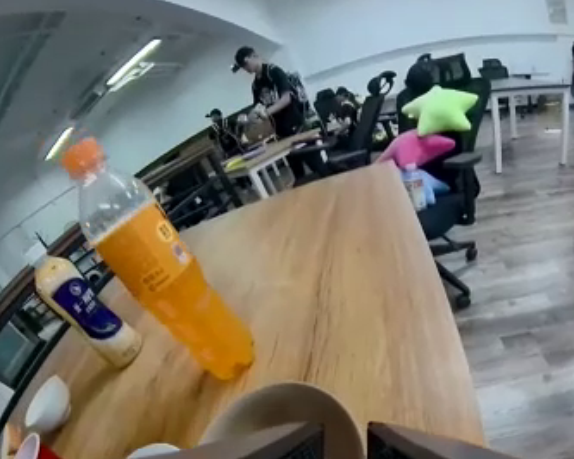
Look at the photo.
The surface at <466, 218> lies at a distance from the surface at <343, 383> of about 102.5 centimeters.
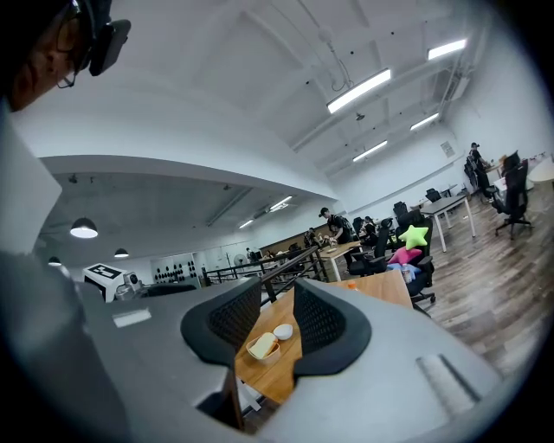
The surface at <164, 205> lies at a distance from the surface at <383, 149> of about 833.9 centimeters.
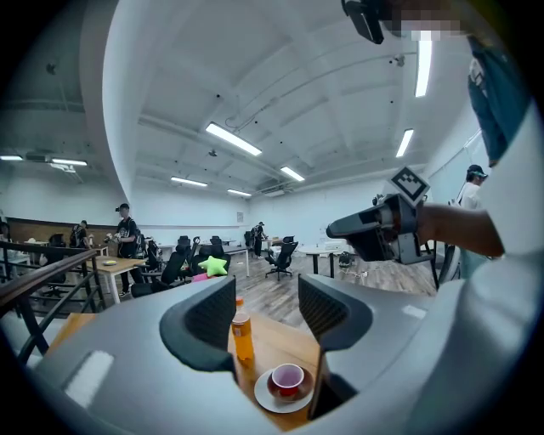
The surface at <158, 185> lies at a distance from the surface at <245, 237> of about 464.5 centimeters.
